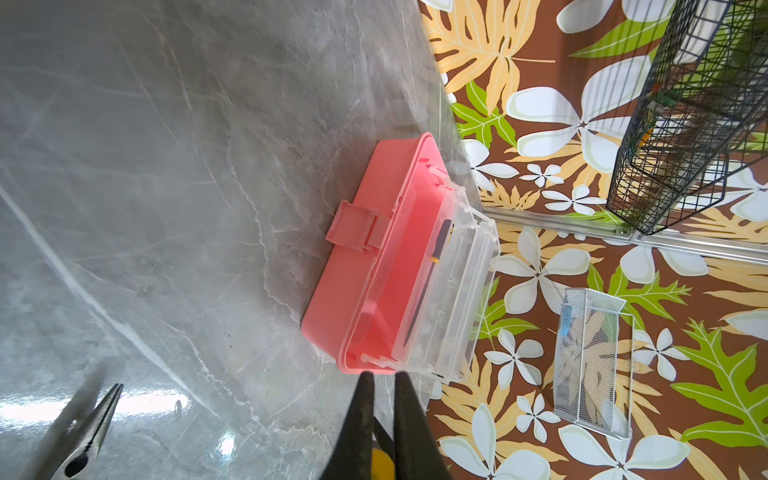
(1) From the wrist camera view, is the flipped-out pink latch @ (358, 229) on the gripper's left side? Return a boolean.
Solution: true
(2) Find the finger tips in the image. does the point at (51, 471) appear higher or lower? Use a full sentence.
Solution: In the image, the point at (51, 471) appears lower than the finger tips.
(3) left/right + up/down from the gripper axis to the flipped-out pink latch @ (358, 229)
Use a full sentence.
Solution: To line the gripper up with the flipped-out pink latch @ (358, 229) in its own frame, it should move 0.023 m left and 0.038 m down.
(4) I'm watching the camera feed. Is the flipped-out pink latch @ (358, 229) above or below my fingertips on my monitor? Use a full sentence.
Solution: In the image, the flipped-out pink latch @ (358, 229) is above the fingertips.
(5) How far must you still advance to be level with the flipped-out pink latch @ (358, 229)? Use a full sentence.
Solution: Projected onto the approach axis, the distance from the fingertips to the flipped-out pink latch @ (358, 229) comes to 0.209 m.
